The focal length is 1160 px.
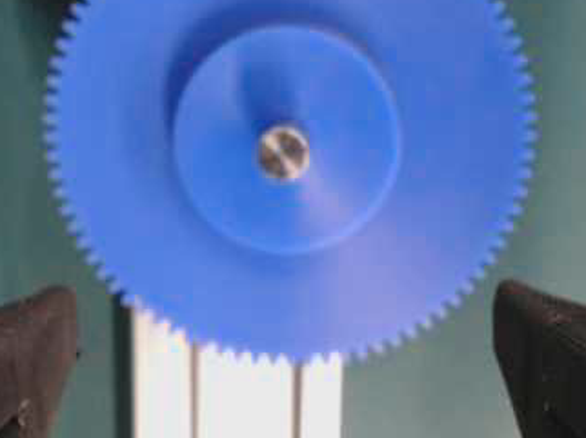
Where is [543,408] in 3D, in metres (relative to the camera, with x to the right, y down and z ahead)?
(0.031, 0.023, 0.143)

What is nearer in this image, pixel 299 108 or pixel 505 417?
pixel 299 108

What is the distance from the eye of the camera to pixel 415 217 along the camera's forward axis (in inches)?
11.31

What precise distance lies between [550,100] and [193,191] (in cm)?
11.4

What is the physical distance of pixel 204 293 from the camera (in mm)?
294

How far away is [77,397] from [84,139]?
0.102 metres

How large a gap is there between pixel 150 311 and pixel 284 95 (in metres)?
0.067

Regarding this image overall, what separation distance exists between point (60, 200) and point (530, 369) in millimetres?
225

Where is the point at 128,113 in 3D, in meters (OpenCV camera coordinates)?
(-0.040, -0.026, 0.285)

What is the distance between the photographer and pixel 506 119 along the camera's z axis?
28.2cm

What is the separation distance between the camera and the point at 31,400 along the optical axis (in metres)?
0.146

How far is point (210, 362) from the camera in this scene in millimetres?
328

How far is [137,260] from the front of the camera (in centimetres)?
29.3

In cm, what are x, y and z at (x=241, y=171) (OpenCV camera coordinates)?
(-1.2, -1.1, 27.8)

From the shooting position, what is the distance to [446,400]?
1.165 feet

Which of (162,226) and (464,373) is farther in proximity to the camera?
(464,373)

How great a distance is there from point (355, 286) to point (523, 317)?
147mm

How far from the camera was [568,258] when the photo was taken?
34.3cm

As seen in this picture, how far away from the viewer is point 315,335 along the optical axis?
11.64 inches

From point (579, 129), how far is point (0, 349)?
0.235 meters

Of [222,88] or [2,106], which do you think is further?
[2,106]
